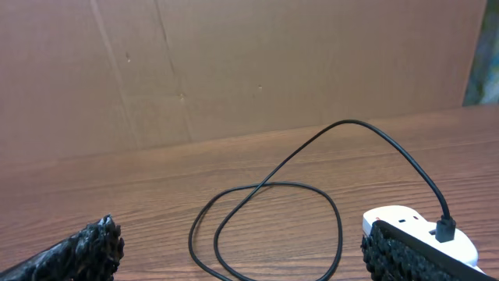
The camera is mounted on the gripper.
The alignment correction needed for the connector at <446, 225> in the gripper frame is 0.171 meters to the right and 0.086 meters down.
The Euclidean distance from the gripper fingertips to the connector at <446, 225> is 0.213 meters.
